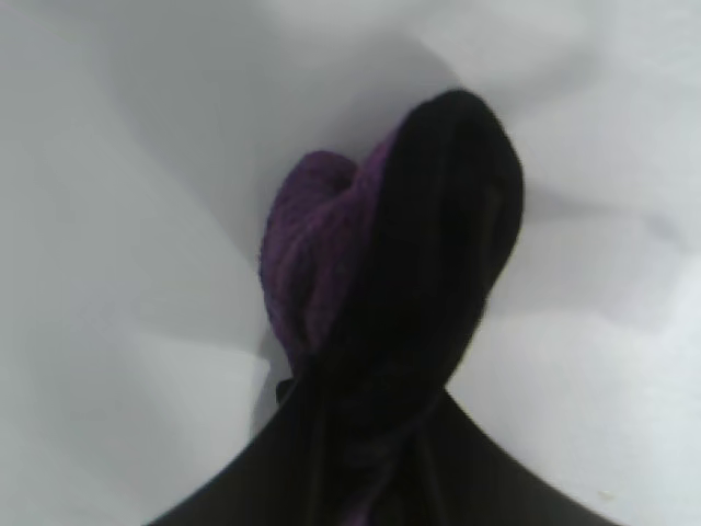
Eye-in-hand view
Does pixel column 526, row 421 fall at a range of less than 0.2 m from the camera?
yes

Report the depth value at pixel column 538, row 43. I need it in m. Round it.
0.11 m

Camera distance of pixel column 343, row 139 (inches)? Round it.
5 in

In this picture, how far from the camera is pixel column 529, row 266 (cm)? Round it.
13 cm

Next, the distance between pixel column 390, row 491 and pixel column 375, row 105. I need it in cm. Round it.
8 cm

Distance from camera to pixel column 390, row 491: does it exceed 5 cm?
yes

